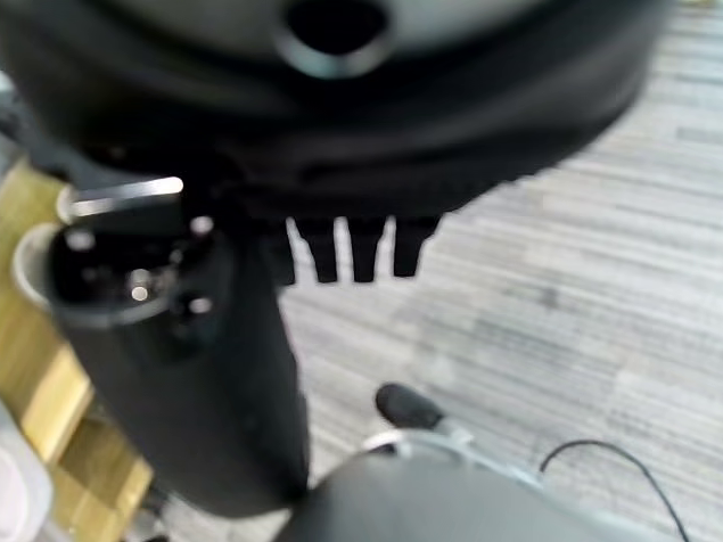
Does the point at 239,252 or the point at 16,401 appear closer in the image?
the point at 239,252

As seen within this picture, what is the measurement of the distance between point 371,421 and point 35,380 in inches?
19.19

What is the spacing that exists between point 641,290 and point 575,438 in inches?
9.74

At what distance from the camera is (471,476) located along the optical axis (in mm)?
136

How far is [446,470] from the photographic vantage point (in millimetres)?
139

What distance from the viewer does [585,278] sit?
552 mm

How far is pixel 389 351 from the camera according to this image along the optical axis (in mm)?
606

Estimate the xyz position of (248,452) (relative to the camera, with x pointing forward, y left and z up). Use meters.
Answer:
(0.096, 0.032, -0.052)

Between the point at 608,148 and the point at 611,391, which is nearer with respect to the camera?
the point at 611,391

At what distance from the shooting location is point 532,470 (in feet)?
1.576

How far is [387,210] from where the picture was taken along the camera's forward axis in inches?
2.88

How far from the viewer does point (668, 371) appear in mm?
478

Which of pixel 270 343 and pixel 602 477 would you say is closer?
pixel 270 343

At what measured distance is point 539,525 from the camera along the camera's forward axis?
0.378 feet

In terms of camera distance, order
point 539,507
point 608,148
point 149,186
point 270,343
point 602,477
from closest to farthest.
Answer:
1. point 149,186
2. point 270,343
3. point 539,507
4. point 602,477
5. point 608,148

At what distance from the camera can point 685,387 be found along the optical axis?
0.466 metres

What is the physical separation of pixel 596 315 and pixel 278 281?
582 mm

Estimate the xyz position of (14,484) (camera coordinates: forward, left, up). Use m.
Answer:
(0.395, 0.419, -0.257)

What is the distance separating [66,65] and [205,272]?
1.52 inches

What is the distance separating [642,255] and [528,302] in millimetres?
185

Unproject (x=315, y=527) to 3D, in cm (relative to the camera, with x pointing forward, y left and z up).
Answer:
(10.9, 1.5, -8.4)

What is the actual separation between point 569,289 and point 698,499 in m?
0.309

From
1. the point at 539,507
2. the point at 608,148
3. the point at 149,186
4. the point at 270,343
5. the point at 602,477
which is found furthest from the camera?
the point at 608,148
